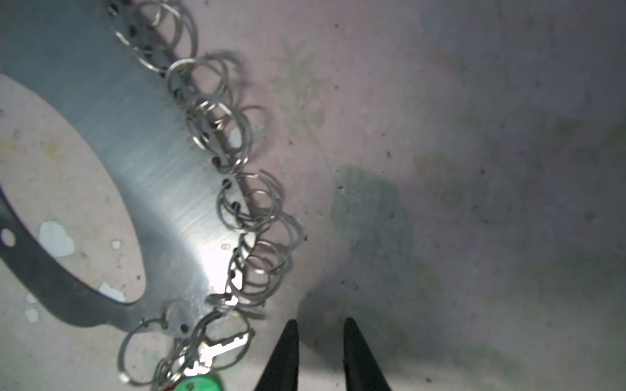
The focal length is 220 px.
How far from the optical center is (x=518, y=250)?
91 millimetres

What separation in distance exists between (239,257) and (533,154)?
0.13 meters

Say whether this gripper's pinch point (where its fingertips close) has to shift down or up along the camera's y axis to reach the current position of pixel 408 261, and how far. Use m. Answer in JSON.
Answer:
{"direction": "up", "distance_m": 0.028}

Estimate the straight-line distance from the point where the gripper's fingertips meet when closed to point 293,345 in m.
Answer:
0.02

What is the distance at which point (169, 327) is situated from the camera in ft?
0.34

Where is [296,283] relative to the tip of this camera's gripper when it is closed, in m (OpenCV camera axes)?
(-0.009, -0.018, 0.004)

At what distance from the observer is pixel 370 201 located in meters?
0.09

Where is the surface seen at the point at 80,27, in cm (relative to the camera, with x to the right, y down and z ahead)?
(-10.0, -6.9, 9.2)

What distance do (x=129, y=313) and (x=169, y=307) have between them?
20mm

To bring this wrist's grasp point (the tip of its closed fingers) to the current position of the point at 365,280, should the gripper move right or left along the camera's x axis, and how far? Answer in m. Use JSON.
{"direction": "right", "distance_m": 0.021}

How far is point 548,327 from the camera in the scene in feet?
0.31

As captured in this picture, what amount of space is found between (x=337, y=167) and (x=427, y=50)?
0.05 meters

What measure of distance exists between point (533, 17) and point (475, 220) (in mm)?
74

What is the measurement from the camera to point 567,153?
0.283 feet

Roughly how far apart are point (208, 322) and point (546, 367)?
151 millimetres

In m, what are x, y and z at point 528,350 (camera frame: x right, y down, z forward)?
(0.091, 0.059, 0.095)

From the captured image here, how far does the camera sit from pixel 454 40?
8.5 centimetres

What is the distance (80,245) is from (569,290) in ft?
0.71

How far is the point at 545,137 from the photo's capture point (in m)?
0.09

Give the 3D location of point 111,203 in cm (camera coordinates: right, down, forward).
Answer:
(-9.3, -0.1, 9.9)

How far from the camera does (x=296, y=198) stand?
0.09 metres

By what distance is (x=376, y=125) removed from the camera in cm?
9.0
